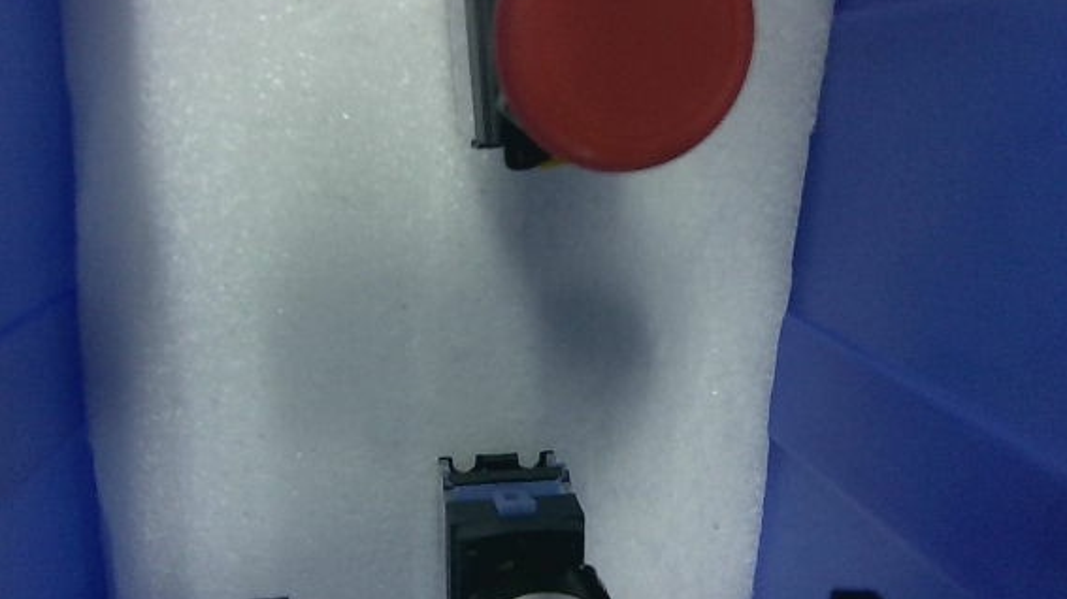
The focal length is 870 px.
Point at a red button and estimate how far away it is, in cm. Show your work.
Position in the image: (624, 4)
Opposite edges: (496, 32), (753, 32)
Apparent size = 753 − 496 = 257 px
Physical size ≈ 3.6 cm
Depth = focal length × physical size / apparent size = 870 × 3.6 / 257 = 12.2 cm
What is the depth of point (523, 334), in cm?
20.9
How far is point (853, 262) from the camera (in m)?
0.193
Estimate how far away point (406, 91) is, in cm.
19.4
